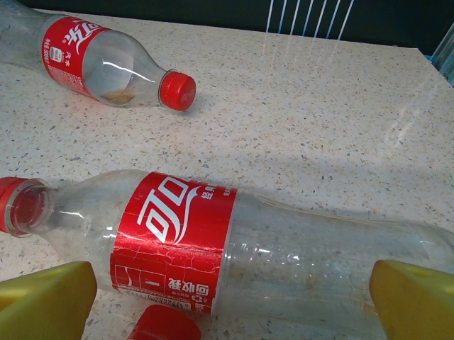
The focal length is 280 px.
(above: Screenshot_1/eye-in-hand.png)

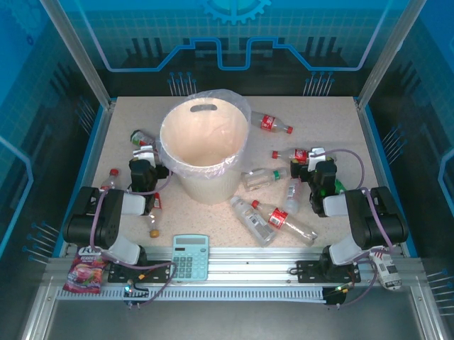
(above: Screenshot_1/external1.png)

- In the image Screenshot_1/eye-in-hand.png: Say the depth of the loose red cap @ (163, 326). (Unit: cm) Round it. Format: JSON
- {"result_cm": 12}
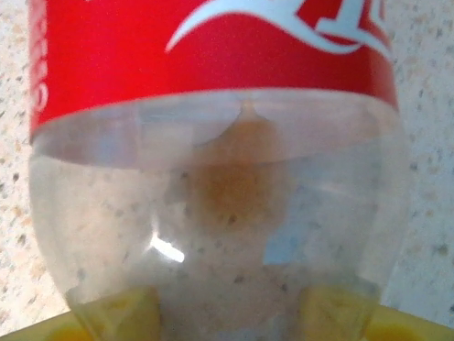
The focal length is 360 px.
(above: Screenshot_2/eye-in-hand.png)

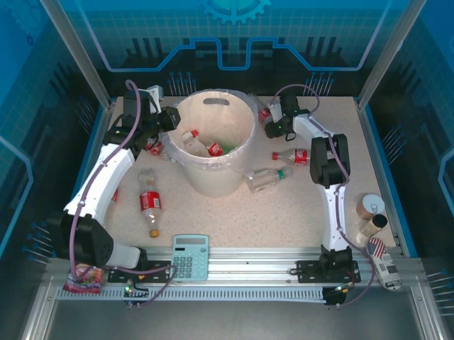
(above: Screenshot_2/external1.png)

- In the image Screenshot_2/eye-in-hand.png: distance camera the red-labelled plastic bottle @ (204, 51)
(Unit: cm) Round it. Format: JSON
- {"result_cm": 6}
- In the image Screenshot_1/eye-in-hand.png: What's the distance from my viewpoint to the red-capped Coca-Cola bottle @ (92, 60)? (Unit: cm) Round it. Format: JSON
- {"result_cm": 22}
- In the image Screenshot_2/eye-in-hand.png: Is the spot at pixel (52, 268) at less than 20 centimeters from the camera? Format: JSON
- {"result": true}
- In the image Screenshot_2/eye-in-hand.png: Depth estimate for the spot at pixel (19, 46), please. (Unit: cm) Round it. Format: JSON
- {"result_cm": 10}
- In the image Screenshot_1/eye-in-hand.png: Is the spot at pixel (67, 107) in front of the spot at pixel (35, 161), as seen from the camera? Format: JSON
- {"result": false}
